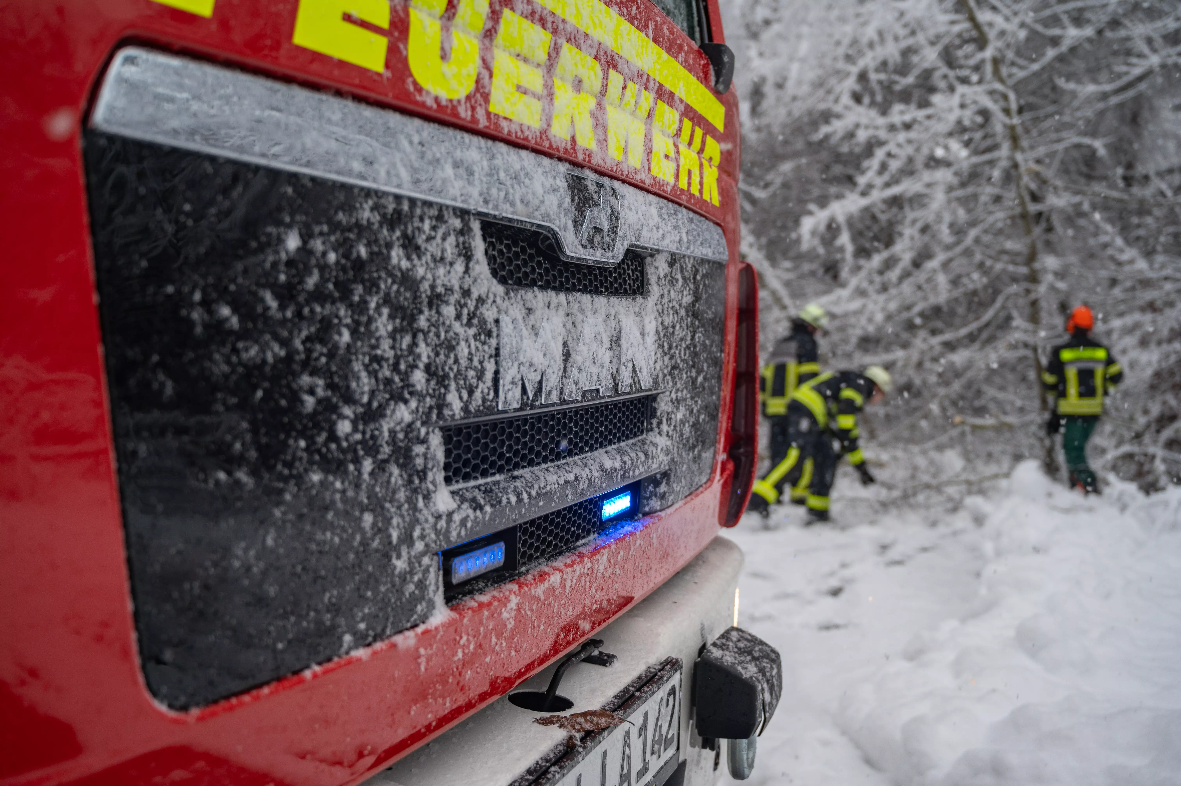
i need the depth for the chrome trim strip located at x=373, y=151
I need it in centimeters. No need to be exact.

175 cm.

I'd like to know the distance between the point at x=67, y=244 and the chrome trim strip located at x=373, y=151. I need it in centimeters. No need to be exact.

59 cm.

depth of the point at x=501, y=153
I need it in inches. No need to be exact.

76 in.

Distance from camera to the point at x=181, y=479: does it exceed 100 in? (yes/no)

No.

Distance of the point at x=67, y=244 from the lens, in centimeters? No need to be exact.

150 cm.

